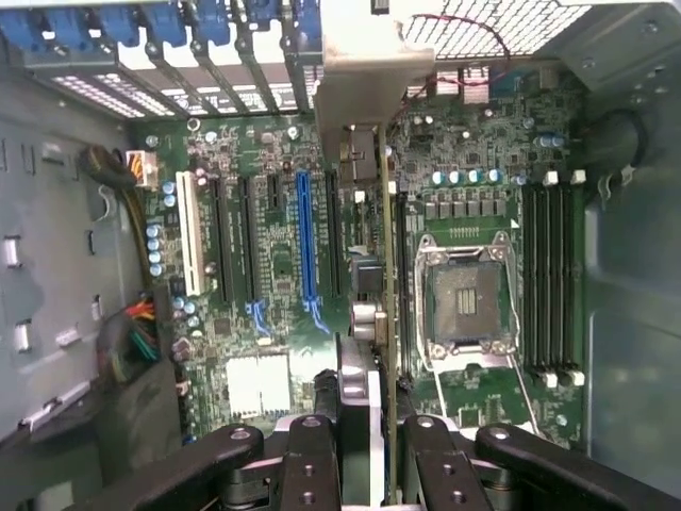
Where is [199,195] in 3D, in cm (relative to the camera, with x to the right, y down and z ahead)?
(-10.0, -4.6, 29.8)

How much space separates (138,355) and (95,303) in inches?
1.91

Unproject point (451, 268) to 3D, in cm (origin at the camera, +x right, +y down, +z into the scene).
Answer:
(8.2, 0.6, 30.8)

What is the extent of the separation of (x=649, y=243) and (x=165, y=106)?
0.310 meters

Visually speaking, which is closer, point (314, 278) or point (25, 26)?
point (25, 26)

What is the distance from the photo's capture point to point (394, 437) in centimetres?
11.0

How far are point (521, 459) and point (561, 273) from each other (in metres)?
0.257

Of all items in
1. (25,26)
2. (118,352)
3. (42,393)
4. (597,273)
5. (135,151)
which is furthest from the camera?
(597,273)

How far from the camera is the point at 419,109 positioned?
0.297 meters

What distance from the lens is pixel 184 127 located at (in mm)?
295

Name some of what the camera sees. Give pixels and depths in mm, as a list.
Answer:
- motherboard (277, 266): 306 mm
- edge-on gpu (360, 367): 124 mm
- CPU socket (468, 302): 312 mm

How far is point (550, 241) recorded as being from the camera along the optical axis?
12.13 inches

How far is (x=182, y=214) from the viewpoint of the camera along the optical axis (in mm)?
288

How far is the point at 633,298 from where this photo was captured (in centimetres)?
26.5

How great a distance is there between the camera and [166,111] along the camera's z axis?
0.274 m

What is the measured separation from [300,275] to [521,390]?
19.1 centimetres

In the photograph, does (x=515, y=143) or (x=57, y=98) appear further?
(x=515, y=143)

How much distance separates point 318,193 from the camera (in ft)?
0.987
